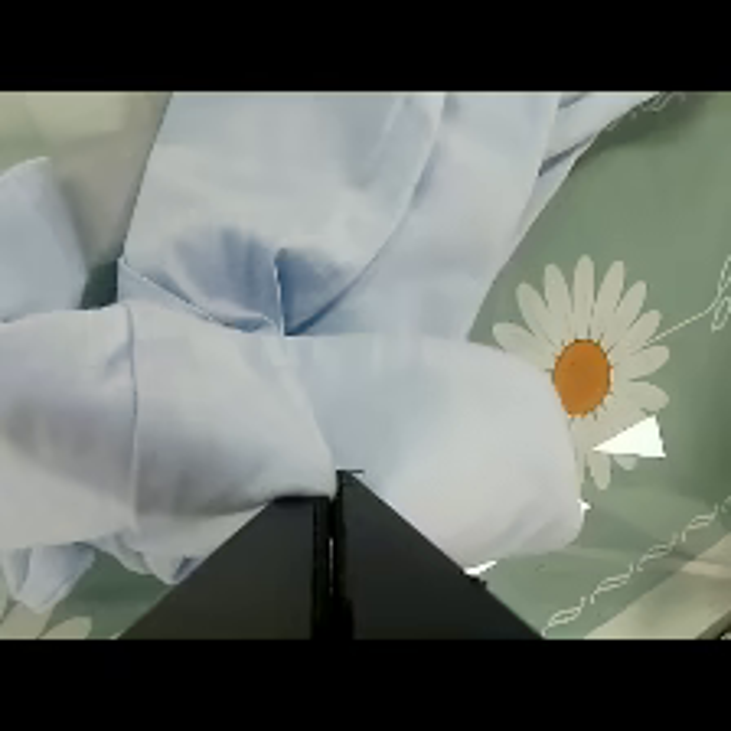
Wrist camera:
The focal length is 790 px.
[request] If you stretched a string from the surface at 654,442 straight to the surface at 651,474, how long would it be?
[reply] roughly 1.8 cm
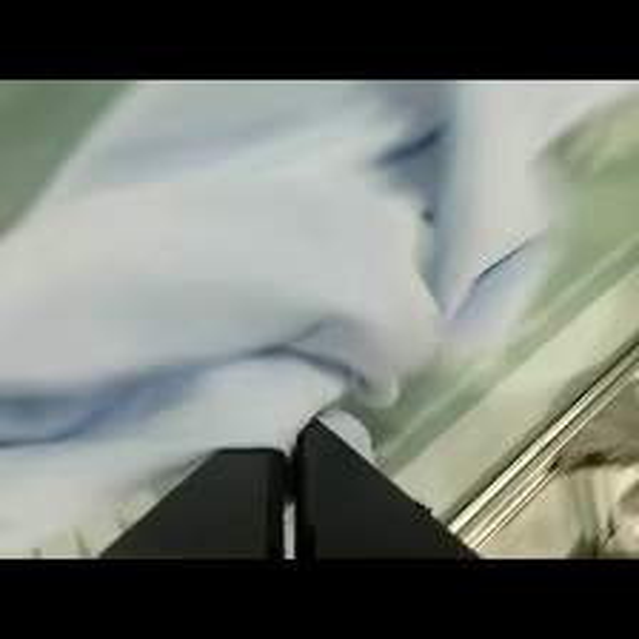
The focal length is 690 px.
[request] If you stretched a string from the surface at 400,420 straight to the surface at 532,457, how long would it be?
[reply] roughly 11.5 cm
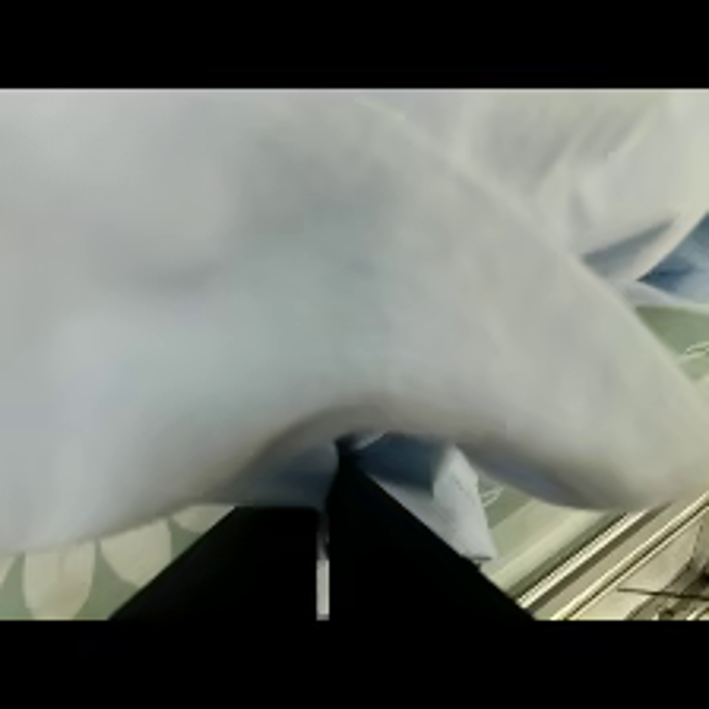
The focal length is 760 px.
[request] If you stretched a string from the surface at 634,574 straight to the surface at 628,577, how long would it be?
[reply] roughly 0.4 cm
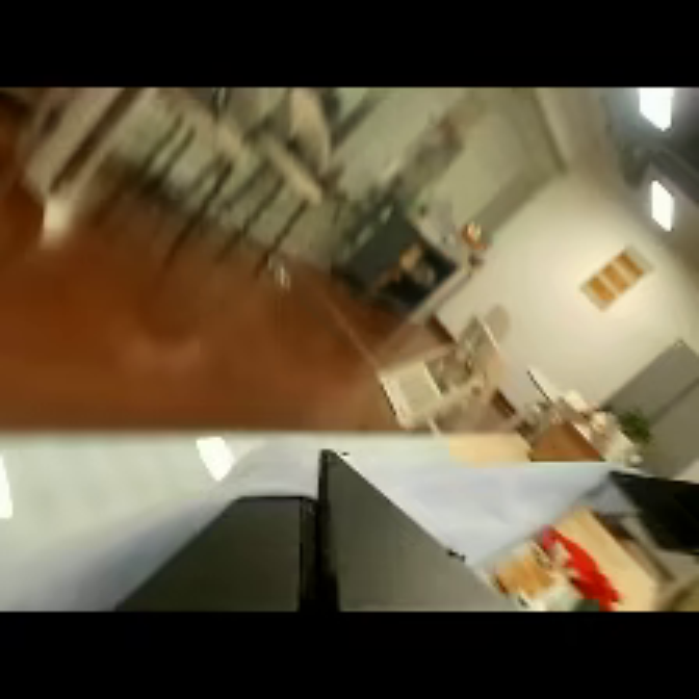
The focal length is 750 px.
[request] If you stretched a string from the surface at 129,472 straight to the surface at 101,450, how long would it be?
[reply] roughly 4.5 cm
